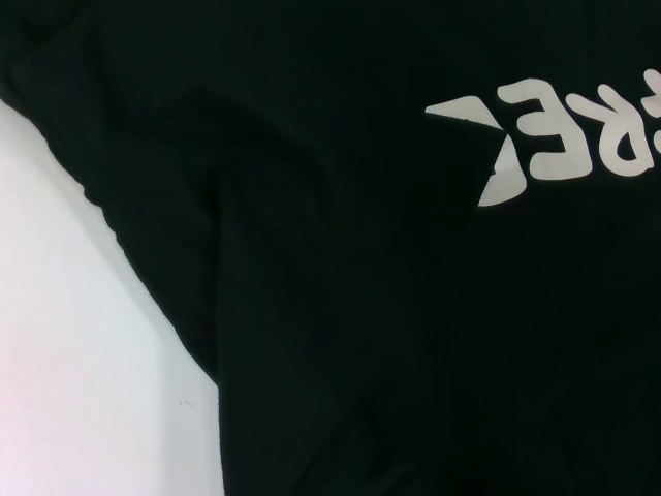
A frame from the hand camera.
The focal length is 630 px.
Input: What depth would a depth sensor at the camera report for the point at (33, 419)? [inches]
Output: 7.7 in
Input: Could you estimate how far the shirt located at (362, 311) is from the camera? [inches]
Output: 9.0 in
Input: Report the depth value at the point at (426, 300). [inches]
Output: 9.5 in
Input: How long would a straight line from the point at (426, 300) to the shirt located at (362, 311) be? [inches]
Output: 1.1 in
